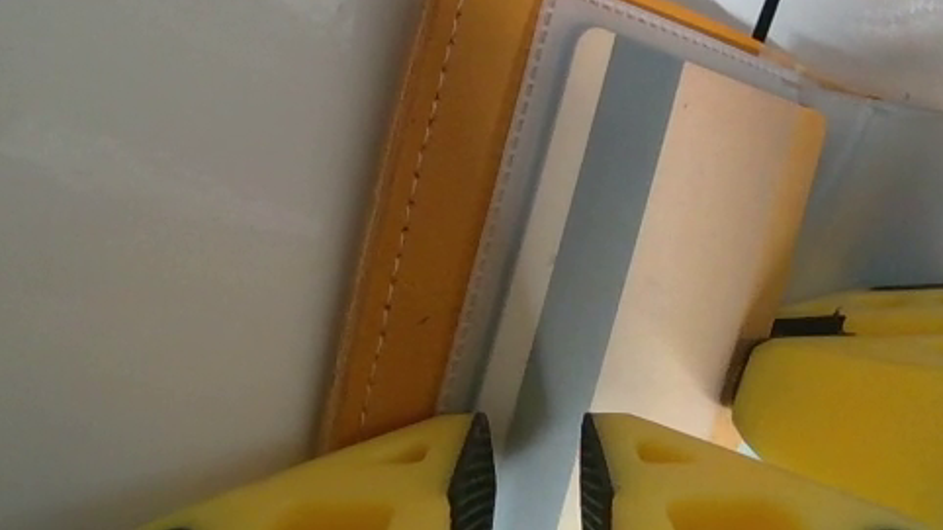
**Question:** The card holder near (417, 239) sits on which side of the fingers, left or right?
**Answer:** left

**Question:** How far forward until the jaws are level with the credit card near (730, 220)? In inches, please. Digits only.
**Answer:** 1.1

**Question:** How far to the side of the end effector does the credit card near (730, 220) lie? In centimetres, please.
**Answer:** 2.9 to the right

